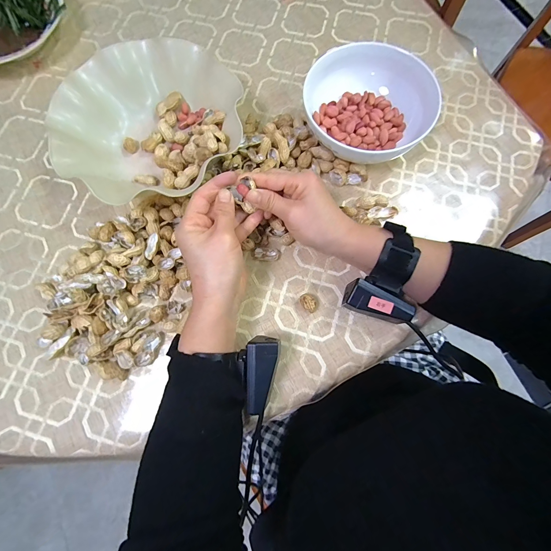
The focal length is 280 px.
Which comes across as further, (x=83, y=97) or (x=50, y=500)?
(x=50, y=500)

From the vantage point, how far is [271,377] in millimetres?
271

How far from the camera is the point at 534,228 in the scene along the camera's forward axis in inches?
36.34

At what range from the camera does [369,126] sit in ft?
1.13

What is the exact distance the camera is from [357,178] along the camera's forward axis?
35.2 centimetres

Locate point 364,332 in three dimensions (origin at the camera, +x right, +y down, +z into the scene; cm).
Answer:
(10.2, 6.5, 31.7)

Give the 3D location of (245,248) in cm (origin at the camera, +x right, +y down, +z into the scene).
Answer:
(-3.5, -3.3, 33.2)

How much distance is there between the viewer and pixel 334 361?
310mm

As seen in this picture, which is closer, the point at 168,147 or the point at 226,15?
the point at 168,147

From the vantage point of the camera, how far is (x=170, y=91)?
1.225 ft

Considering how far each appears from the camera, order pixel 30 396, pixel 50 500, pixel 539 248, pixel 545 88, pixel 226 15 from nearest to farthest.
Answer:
pixel 30 396
pixel 226 15
pixel 545 88
pixel 50 500
pixel 539 248

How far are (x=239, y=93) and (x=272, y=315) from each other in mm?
269

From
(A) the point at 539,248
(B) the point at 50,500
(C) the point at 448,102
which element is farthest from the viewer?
(A) the point at 539,248

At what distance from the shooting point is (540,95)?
80.7cm

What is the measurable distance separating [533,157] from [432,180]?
0.466ft

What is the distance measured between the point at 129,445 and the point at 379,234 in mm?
341

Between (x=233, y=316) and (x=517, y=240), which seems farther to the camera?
(x=517, y=240)

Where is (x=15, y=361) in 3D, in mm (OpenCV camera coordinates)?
(-296, 97, 326)

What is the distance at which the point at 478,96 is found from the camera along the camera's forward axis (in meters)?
0.38

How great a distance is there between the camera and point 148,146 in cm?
36.6

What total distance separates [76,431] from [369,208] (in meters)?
0.41

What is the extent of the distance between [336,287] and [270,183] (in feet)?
0.47

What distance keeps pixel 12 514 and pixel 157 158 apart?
1.27m
